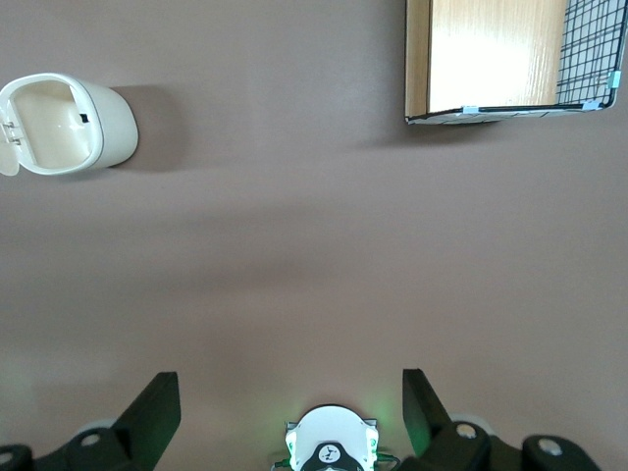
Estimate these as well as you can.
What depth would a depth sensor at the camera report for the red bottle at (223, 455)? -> Red bottle not found
What is the direct line distance between the wooden box at (497, 57) and the spot at (439, 359)? -> 53.8 centimeters
